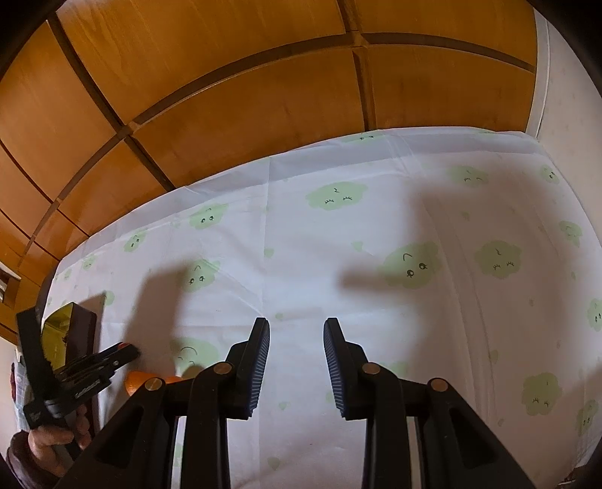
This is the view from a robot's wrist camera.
1. Is the surface at x=261, y=357 farther from the camera than the surface at x=424, y=379, or is it the other way around? Format: JSON
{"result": "surface at x=424, y=379"}
2. Is the surface at x=183, y=87 farther from the camera than the surface at x=232, y=130, or is it the other way around? Format: JSON
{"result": "surface at x=232, y=130"}
3. Is the surface at x=293, y=258 farther from the camera than the surface at x=308, y=124, or is it the other way around? Format: JSON
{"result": "surface at x=308, y=124"}
4. Please compute the straight-line distance between the surface at x=169, y=110 and the surface at x=293, y=258. I need it in inches. Format: JSON
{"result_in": 11.9}
5. What is the true 3D distance from the surface at x=232, y=130 to the surface at x=308, y=124 in inches? Format: JSON
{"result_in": 4.7}
6. What's the distance to the surface at x=169, y=110 from the camera position in inches? Format: JSON
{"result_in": 10.3}
7. Determine the distance from the surface at x=183, y=87 to the surface at x=424, y=379. I need it in inches. Format: JSON
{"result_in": 17.6}
